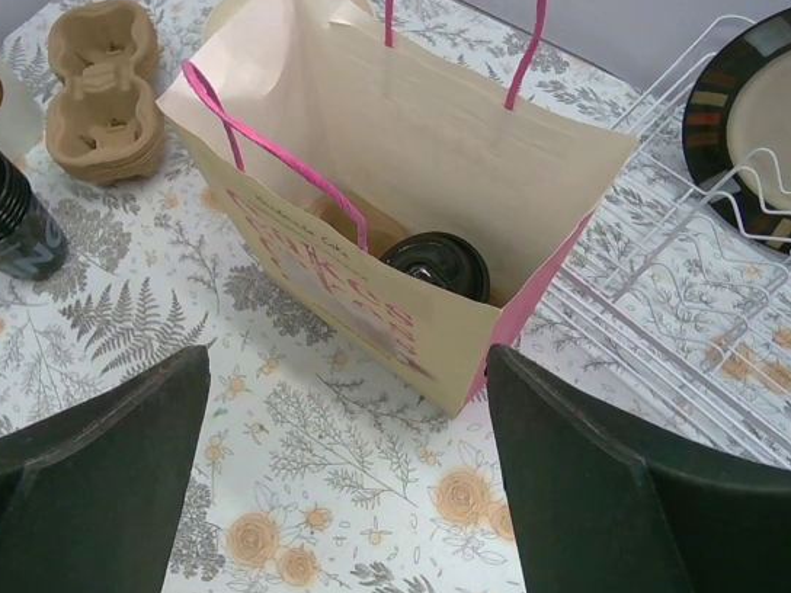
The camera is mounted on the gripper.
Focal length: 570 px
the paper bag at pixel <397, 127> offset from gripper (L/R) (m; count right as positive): 0.030
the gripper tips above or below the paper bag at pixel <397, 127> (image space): below
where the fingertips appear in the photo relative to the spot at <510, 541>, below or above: above
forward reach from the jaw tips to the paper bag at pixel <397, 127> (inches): 9.1
